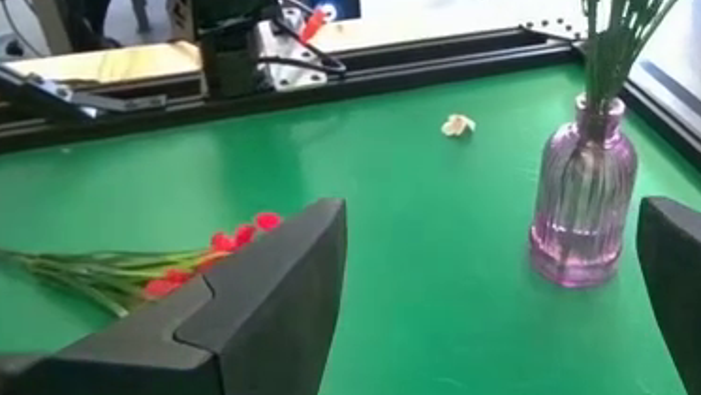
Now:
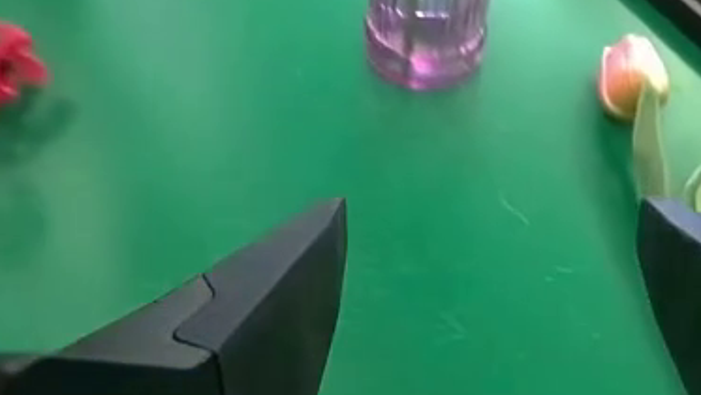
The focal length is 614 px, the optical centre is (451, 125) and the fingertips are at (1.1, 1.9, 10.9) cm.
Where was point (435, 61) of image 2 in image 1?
[584, 266]
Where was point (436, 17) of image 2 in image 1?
[587, 235]
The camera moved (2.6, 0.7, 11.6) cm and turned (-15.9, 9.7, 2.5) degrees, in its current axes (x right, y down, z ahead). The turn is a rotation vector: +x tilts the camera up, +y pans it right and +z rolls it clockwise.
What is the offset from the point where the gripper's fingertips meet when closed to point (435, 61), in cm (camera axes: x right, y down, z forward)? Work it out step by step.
Same point in image 1: (584, 266)
Lens distortion: small
Without the rotation = (584, 266) rotated by (15.9, -9.7, -2.5) degrees = (478, 88)
Disparity in x = 478 - 435 = 43 px
Pixels from centre = 478 - 451 = 27 px
Depth = (focal length * move right - pixels from centre * move ahead) / disparity = (614 * 2.6 - 27 * 11.6) / 43 = (1596.4 - 313.2) / 43 = 1283.2 / 43 = 29.8 cm
Right of the camera = (x - centre x) * depth / focal length = (435 - 451) * 29.8 / 614 = -0.8 cm
Down from the camera = (y - centre y) * depth / focal length = (61 - 125) * 29.8 / 614 = -3.1 cm
Offset = (right, down, depth) - fingertips = (-0.8, -3.1, 29.8) - (1.1, 1.9, 10.9) = (-1.9, -5.0, 18.9) cm
Is that point where the fingertips would close? no
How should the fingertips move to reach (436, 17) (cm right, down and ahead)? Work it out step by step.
Same point in image 1: (587, 235)
Lens distortion: small
Without the rotation = (587, 235) rotated by (15.9, -9.7, -2.5) degrees = (480, 59)
Disparity in x = 480 - 436 = 44 px
Pixels from centre = 480 - 451 = 29 px
Depth = (focal length * move right - pixels from centre * move ahead) / disparity = (614 * 2.6 - 29 * 11.6) / 44 = (1596.4 - 336.4) / 44 = 1260 / 44 = 28.6 cm
Right of the camera = (x - centre x) * depth / focal length = (436 - 451) * 28.6 / 614 = -0.7 cm
Down from the camera = (y - centre y) * depth / focal length = (17 - 125) * 28.6 / 614 = -5.0 cm
Offset = (right, down, depth) - fingertips = (-0.7, -5.0, 28.6) - (1.1, 1.9, 10.9) = (-1.8, -6.9, 17.7) cm
Is that point where the fingertips would close? no
